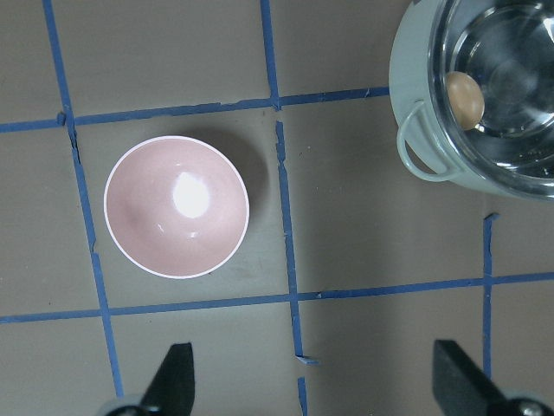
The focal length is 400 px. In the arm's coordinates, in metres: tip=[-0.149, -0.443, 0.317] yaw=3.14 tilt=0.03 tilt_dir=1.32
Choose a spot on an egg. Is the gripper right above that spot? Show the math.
Egg: at (466, 99)
Going straight down, the gripper lands at: (293, 217)
Offset right in the picture ≈ 0.160 m
Offset up in the picture ≈ 0.123 m
Picture right, in the arm's axes = (cos(yaw), sin(yaw)) = (cos(3.14), sin(3.14)) = (-1.000, 0.002)
Picture up, in the arm's axes = (-sin(yaw), cos(yaw)) = (-0.002, -1.000)
Move = offset right × picture right + offset up × picture up = 0.160 × (-1.000, 0.002) + 0.123 × (-0.002, -1.000) = (-0.160, -0.123) m
Target = tip + move = (-0.149, -0.443) + (-0.160, -0.123) = (-0.309, -0.566) m
Length of the move = √((-0.160)² + (-0.123)²) = 0.202 m
Lined up (within 0.02 m)? 0.202 ≥ 0.02, so no
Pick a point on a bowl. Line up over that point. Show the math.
Bowl: at (177, 208)
Going straight down, the gripper lands at: (293, 217)
Offset right in the picture ≈ -0.137 m
Offset up in the picture ≈ 0.016 m
Picture right, in the arm's axes = (cos(yaw), sin(yaw)) = (cos(3.14), sin(3.14)) = (-1.000, 0.002)
Picture up, in the arm's axes = (-sin(yaw), cos(yaw)) = (-0.002, -1.000)
Move = offset right × picture right + offset up × picture up = -0.137 × (-1.000, 0.002) + 0.016 × (-0.002, -1.000) = (0.137, -0.016) m
Target = tip + move = (-0.149, -0.443) + (0.137, -0.016) = (-0.012, -0.459) m
Length of the move = √(0.137² + (-0.016)²) = 0.138 m
Already lined up (within 0.02 m)? 0.138 ≥ 0.02, so no
